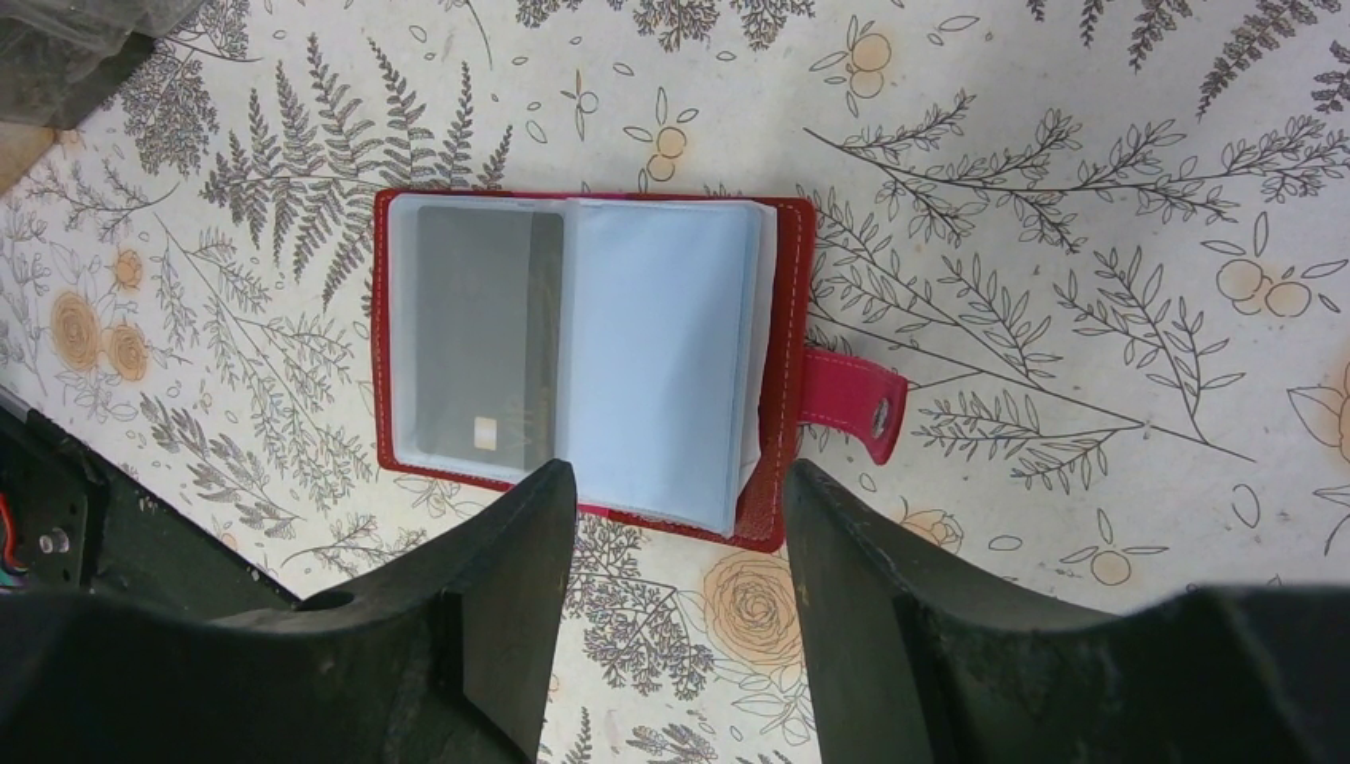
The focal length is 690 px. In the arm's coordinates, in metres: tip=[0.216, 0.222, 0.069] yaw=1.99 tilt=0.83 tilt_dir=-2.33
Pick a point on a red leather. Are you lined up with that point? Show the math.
Red leather: at (855, 393)
Spot straight below the gripper: (752, 431)
Gap right in the picture ≈ 0.029 m
Gap up in the picture ≈ 0.012 m
Picture right, in the arm's axes = (cos(yaw), sin(yaw)) = (cos(1.99), sin(1.99)) = (-0.407, 0.913)
Picture up, in the arm's axes = (-sin(yaw), cos(yaw)) = (-0.913, -0.407)
Move = gap right · picture right + gap up · picture up = 0.029 · (-0.407, 0.913) + 0.012 · (-0.913, -0.407) = (-0.023, 0.022) m
New position = tip + move = (0.216, 0.222) + (-0.023, 0.022) = (0.193, 0.244) m
Length of the move = √((-0.023)² + 0.022²) = 0.032 m
Lined up (within 0.02 m)? 0.032 ≥ 0.02, so no
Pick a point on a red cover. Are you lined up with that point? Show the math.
Red cover: at (756, 534)
Spot straight below the gripper: (752, 431)
Gap right in the picture ≈ 0.000 m
Gap up in the picture ≈ -0.033 m
Picture right, in the arm's axes = (cos(yaw), sin(yaw)) = (cos(1.99), sin(1.99)) = (-0.407, 0.913)
Picture up, in the arm's axes = (-sin(yaw), cos(yaw)) = (-0.913, -0.407)
Move = gap right · picture right + gap up · picture up = 0.000 · (-0.407, 0.913) + (-0.033) · (-0.913, -0.407) = (0.030, 0.013) m
New position = tip + move = (0.216, 0.222) + (0.030, 0.013) = (0.246, 0.235) m
Length of the move = √(0.030² + 0.013²) = 0.033 m
Lined up (within 0.02 m)? 0.033 ≥ 0.02, so no
